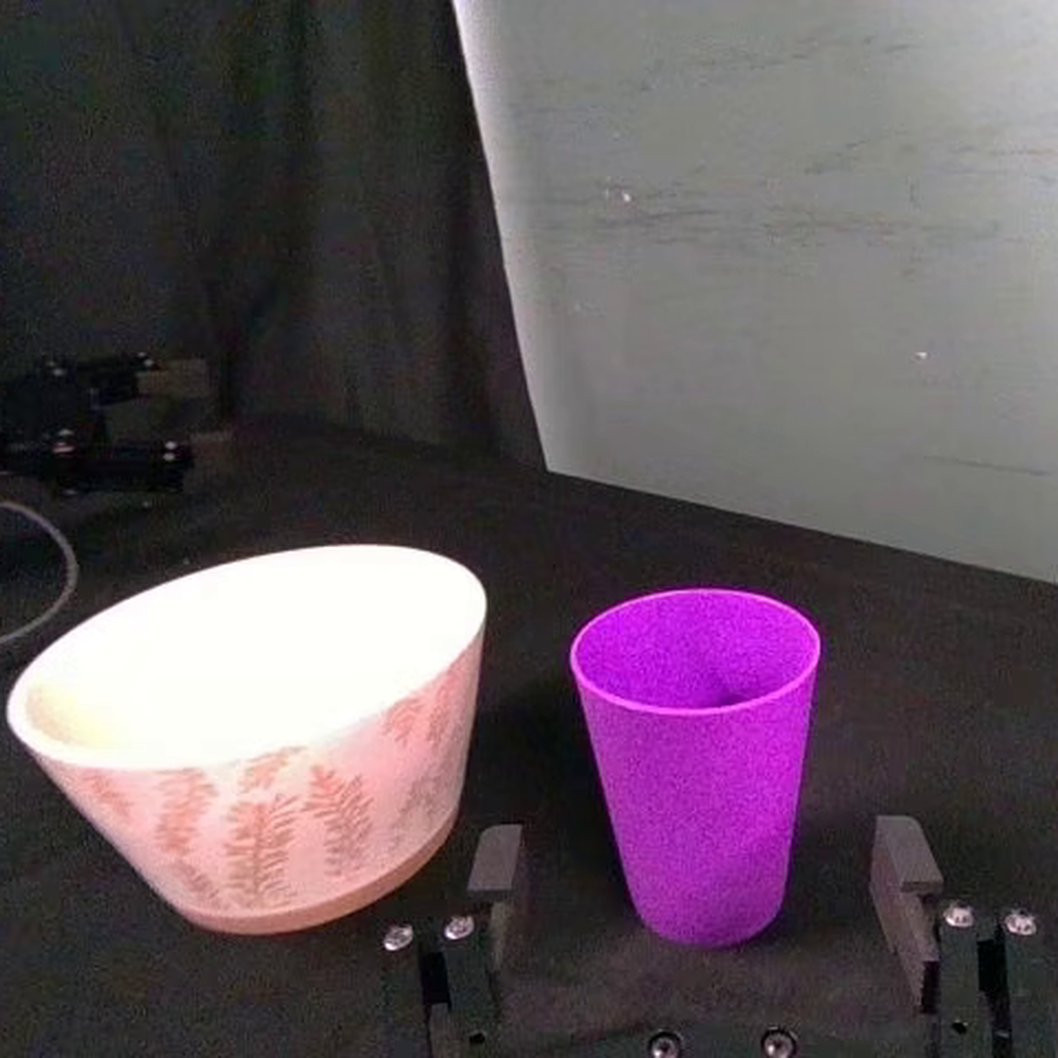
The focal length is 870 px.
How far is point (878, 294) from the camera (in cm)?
73.4
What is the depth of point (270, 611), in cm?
31.5
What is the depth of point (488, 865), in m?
0.148
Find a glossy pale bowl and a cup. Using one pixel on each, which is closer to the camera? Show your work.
Glossy pale bowl: pixel (241, 792), depth ~ 20.9 cm
Cup: pixel (693, 677), depth ~ 26.1 cm
Compare the depths: 20.9 < 26.1
Answer: glossy pale bowl
